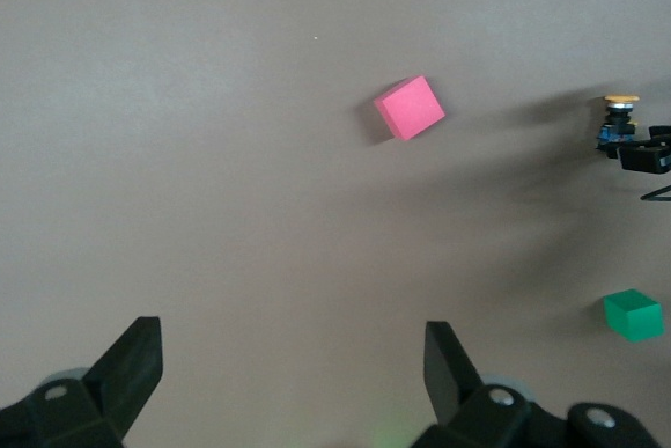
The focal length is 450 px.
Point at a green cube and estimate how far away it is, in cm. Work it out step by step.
Pixel: (633, 313)
Edges: (629, 289), (638, 341)
Size in pixels = sqrt((638 - 629)^2 + (341 - 289)^2) = 53 px
Actual size ≈ 7.4 cm
Depth = focal length * actual size / size in pixels = 450 * 7.4 / 53 = 62.8 cm
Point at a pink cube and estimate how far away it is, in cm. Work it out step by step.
Pixel: (408, 107)
Edges: (386, 121), (433, 93)
Size in pixels = sqrt((433 - 386)^2 + (121 - 93)^2) = 55 px
Actual size ≈ 6.6 cm
Depth = focal length * actual size / size in pixels = 450 * 6.6 / 55 = 54.0 cm
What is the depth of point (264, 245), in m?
0.635
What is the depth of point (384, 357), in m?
0.674
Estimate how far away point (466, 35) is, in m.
0.600
